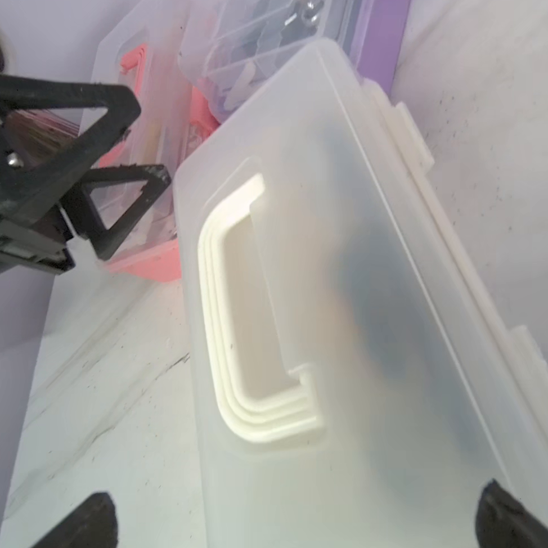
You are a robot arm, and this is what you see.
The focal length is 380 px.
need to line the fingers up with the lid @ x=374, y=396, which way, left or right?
Right.
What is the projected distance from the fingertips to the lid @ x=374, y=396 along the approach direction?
5.4 cm.
